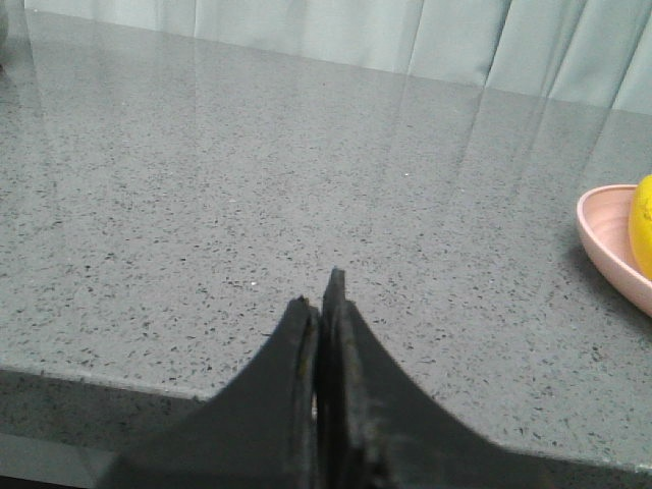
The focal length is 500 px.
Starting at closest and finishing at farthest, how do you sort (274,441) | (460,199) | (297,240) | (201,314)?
(274,441), (201,314), (297,240), (460,199)

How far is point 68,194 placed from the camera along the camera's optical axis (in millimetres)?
293

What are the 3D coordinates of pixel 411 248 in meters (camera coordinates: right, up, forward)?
(0.050, -0.016, 0.296)

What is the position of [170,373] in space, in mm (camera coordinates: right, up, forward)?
(-58, -57, 188)

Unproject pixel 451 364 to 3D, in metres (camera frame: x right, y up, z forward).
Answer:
(0.053, -0.061, 0.214)

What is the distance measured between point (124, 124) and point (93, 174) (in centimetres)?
9.7

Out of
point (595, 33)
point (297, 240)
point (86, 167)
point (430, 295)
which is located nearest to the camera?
point (430, 295)

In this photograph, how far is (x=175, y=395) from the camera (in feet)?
0.592

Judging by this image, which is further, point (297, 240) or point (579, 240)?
point (579, 240)

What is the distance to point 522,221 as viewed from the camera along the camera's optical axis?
1.151 ft

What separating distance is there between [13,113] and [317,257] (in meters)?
0.281

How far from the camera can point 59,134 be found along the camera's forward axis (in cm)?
36.5

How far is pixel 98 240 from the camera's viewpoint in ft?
0.840

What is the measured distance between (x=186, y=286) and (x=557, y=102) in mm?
665

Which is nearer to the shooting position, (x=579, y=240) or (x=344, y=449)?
(x=344, y=449)

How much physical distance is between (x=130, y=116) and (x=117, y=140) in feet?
0.179

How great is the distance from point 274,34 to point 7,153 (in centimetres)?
49.2

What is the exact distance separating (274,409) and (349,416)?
0.011 m

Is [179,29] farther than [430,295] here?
Yes

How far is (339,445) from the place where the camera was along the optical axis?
0.257 feet

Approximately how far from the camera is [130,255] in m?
0.250

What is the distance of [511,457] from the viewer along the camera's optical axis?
61mm

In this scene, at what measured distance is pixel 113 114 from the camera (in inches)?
16.47
